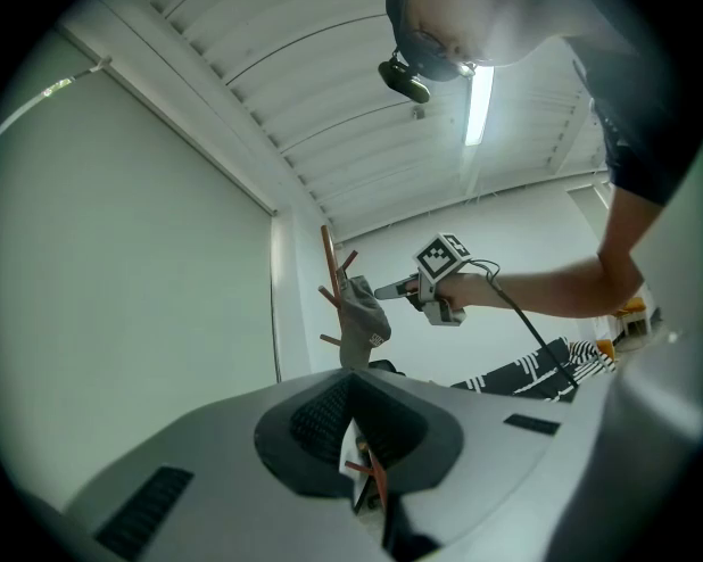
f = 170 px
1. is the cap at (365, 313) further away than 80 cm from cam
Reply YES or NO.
NO
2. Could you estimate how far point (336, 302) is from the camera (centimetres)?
50 cm
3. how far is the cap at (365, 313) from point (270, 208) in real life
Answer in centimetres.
158 cm
